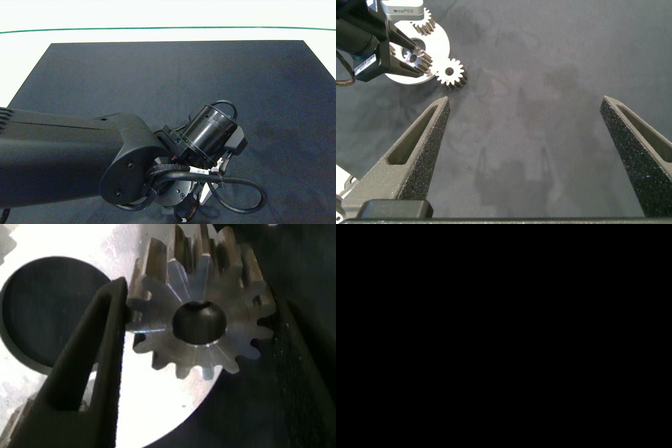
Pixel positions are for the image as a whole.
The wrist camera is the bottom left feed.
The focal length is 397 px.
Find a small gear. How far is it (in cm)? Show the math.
Location: (197, 317)
Opposite edges: (128, 300), (273, 300)
Apparent size = 273 - 128 = 145 px
Actual size: about 4.0 cm
Depth = focal length * actual size / apparent size = 397 * 4.0 / 145 = 11.0 cm
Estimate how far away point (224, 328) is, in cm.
11.2
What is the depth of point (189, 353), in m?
0.11
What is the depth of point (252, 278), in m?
0.11
